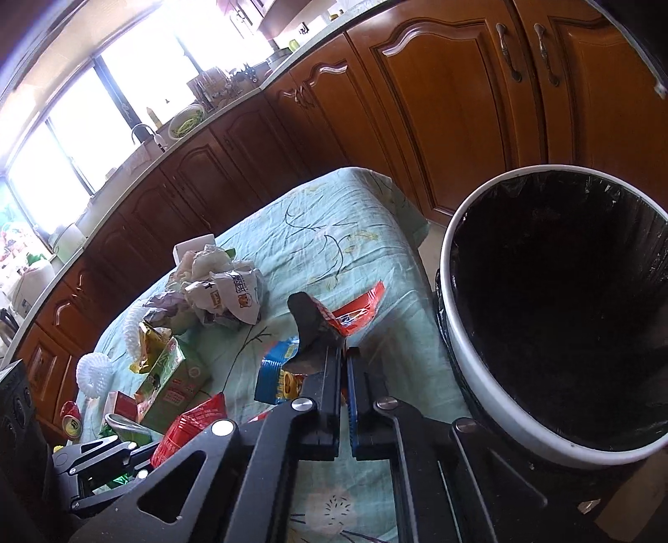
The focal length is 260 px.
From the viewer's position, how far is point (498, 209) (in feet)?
0.474

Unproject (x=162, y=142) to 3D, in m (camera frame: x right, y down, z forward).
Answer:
(-1.170, -0.954, 1.207)

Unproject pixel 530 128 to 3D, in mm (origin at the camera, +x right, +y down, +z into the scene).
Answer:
(335, -275, 288)

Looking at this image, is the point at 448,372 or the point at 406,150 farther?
the point at 406,150

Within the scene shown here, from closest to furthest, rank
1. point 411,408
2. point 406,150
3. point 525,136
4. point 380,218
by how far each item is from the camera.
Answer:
1. point 411,408
2. point 380,218
3. point 525,136
4. point 406,150

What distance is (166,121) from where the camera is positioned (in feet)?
4.019

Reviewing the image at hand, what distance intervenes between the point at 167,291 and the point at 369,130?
75.3 cm

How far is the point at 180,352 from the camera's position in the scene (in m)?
0.182

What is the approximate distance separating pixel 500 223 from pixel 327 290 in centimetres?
13.5

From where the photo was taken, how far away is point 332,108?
30.28 inches

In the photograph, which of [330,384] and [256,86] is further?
[256,86]

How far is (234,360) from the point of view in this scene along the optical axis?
7.32 inches

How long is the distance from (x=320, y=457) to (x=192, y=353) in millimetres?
182

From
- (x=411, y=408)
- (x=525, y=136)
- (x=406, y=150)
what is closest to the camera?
(x=411, y=408)

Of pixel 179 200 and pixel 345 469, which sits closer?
pixel 345 469

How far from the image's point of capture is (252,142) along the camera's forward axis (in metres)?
1.204

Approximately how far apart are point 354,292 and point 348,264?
31 millimetres

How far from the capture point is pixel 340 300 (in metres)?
0.175

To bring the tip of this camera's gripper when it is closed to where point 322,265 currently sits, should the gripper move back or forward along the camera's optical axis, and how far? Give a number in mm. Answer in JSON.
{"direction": "forward", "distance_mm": 80}

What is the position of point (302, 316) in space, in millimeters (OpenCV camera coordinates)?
(-17, 14, 121)

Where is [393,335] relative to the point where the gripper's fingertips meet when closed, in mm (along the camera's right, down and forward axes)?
(29, -9, 10)

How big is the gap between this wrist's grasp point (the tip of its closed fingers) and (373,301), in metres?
0.038

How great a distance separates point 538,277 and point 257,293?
0.243m

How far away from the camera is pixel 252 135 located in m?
1.183

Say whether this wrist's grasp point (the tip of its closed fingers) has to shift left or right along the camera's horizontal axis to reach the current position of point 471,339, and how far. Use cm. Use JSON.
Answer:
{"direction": "right", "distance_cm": 5.2}

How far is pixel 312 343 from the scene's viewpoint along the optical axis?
0.406 ft

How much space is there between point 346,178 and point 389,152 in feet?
1.725
